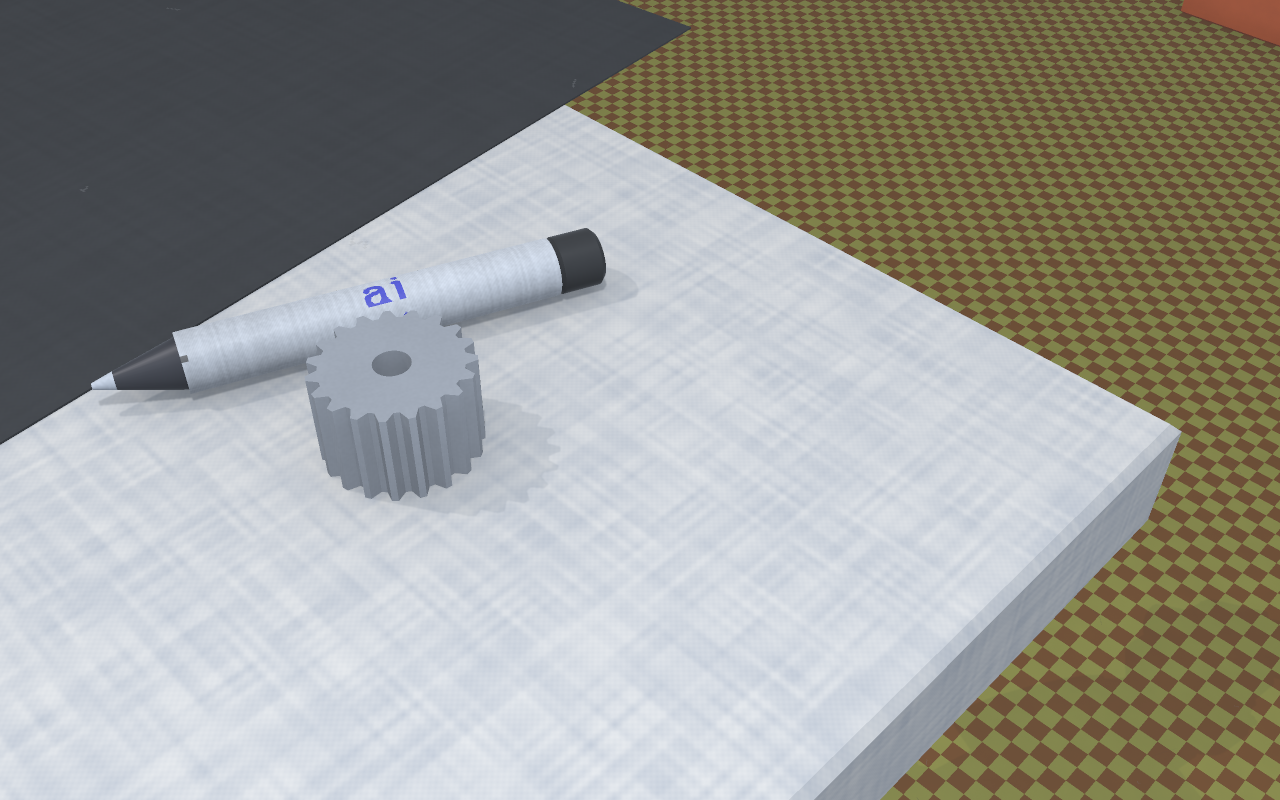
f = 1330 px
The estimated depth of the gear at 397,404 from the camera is 231 millimeters.
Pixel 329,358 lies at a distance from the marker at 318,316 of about 25 millimeters.
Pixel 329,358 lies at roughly 240 millimeters from the camera.
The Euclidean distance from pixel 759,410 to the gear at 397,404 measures 71 millimeters.
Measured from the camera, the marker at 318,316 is 262 millimeters away.
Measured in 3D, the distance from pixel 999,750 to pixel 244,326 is 967 millimeters.
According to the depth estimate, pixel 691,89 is 1907 millimeters from the camera.
